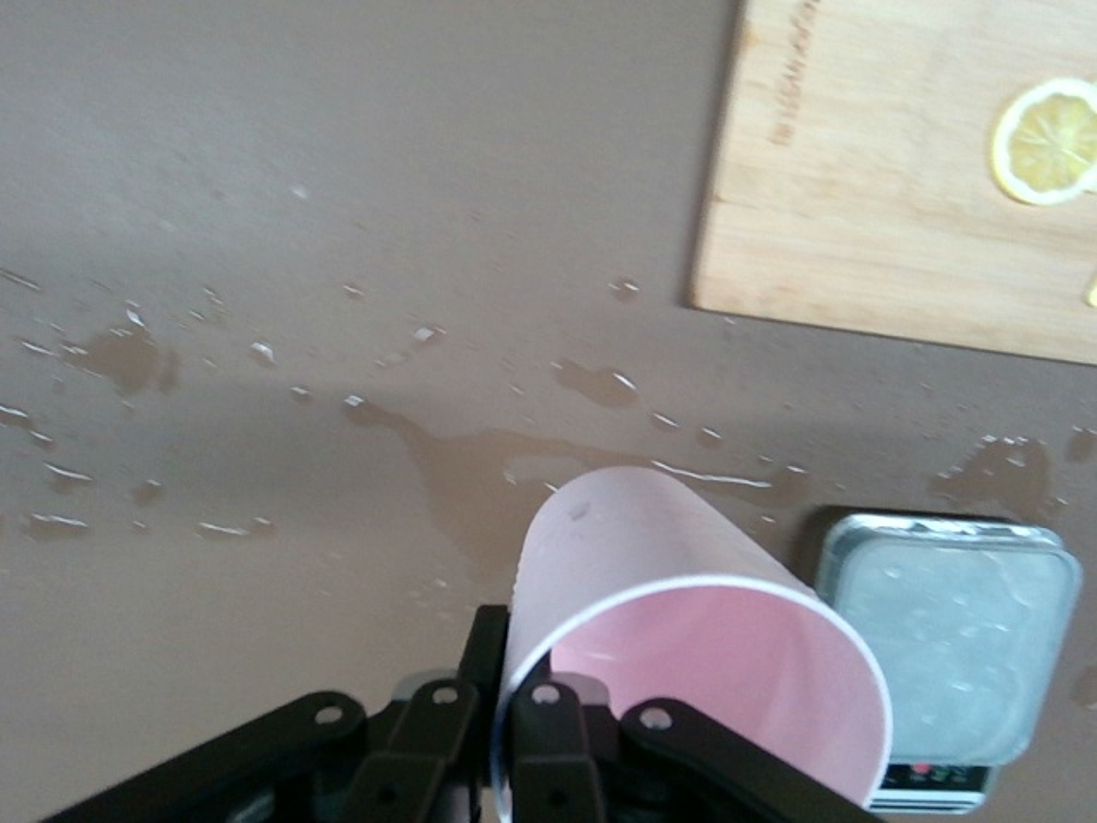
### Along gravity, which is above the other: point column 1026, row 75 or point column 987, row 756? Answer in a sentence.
It's point column 987, row 756.

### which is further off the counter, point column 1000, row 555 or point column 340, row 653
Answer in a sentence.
Point column 1000, row 555 is higher.

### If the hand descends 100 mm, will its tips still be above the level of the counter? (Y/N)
Y

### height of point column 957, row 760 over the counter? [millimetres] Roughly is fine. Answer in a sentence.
Its height is 38 mm.

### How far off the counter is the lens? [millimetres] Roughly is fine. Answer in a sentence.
The camera is at 357 mm.

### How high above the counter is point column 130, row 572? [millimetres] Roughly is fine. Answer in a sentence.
It's 0 mm up.

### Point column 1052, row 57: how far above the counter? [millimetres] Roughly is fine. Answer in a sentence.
It's 16 mm up.

